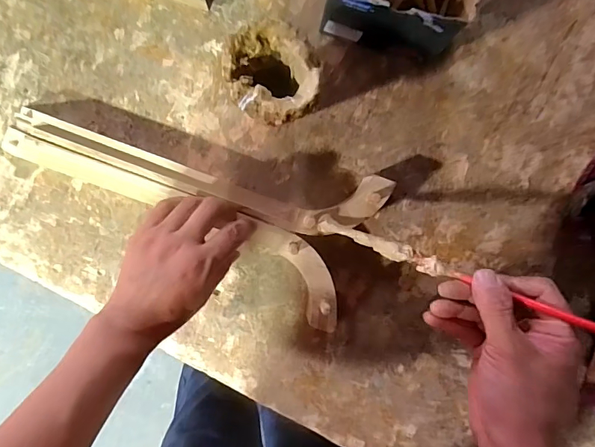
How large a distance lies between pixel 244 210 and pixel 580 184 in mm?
380

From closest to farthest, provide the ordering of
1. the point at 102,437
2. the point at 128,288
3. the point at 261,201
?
the point at 128,288, the point at 261,201, the point at 102,437

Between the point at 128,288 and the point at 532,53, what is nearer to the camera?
the point at 128,288

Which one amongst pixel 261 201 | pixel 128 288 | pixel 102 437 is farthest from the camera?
pixel 102 437

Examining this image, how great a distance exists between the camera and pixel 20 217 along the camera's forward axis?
0.483 metres

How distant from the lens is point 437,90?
500mm

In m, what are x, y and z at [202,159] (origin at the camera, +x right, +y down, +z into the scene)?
(-0.110, -0.074, 0.493)

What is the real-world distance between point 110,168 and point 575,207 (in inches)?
19.57

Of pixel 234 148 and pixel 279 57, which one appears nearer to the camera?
pixel 279 57

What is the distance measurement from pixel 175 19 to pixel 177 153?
0.150 meters

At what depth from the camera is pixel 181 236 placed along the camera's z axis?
38.2 cm

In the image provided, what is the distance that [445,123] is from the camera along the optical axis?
1.655 feet

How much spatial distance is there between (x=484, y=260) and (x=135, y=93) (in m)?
0.444

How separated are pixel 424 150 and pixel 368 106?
0.082 metres

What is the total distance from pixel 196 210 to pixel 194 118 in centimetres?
14.7

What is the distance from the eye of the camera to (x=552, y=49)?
1.651ft

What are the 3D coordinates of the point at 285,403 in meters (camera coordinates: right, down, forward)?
(-0.015, 0.211, 0.513)

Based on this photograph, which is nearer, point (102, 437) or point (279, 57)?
point (279, 57)

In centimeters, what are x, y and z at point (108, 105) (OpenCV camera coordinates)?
(-21.5, -13.5, 47.9)

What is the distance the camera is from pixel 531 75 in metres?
0.502

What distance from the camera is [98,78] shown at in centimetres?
47.5

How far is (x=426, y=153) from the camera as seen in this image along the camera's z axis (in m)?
0.505

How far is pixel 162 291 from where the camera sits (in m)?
0.375
